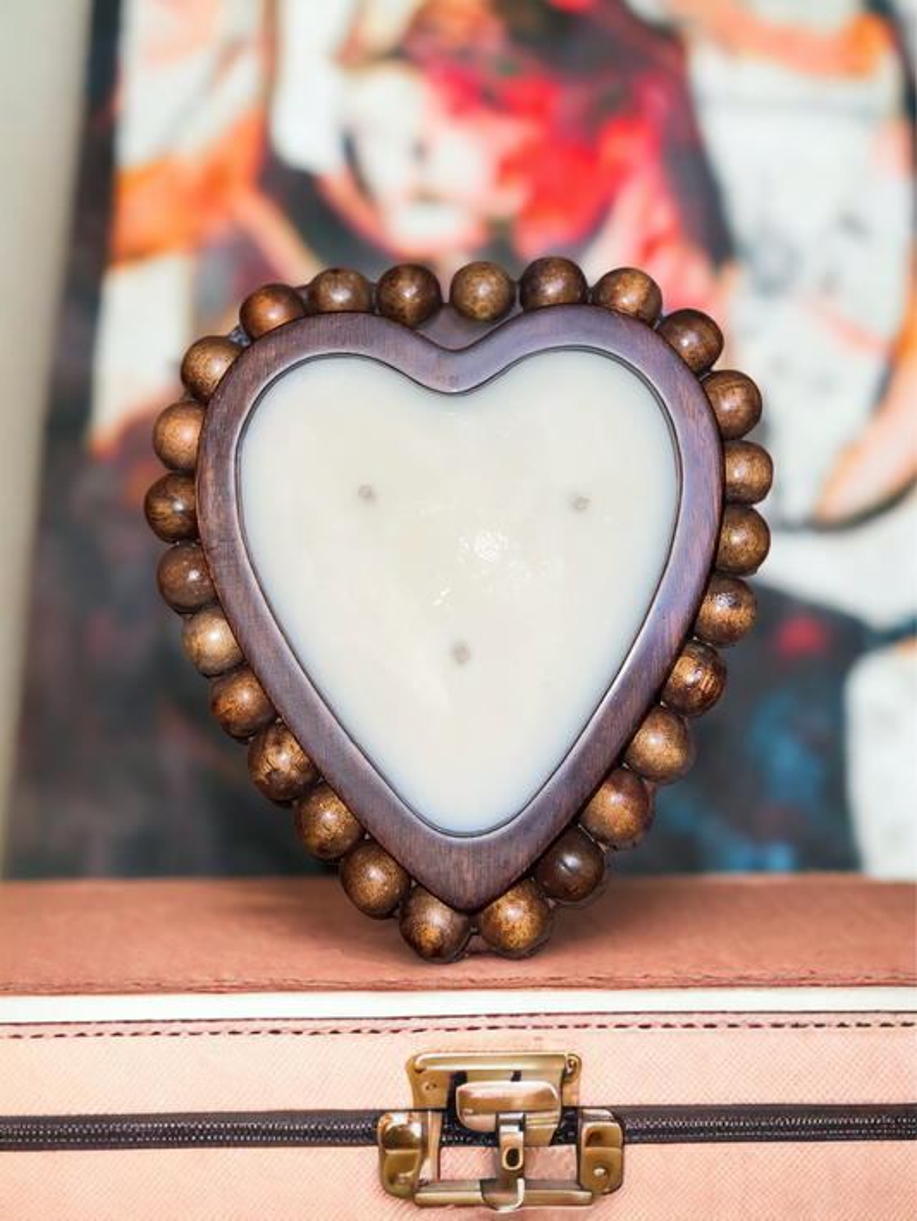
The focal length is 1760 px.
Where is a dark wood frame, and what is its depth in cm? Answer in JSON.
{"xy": [632, 681], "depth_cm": 42.0}
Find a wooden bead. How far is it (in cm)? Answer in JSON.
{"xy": [374, 879], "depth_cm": 42.0}
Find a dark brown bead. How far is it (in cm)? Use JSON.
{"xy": [279, 764], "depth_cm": 42.3}
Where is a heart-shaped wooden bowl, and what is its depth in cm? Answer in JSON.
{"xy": [628, 683], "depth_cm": 42.1}
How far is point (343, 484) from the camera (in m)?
0.427
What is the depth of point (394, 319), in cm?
43.4
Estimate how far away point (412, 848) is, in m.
0.421
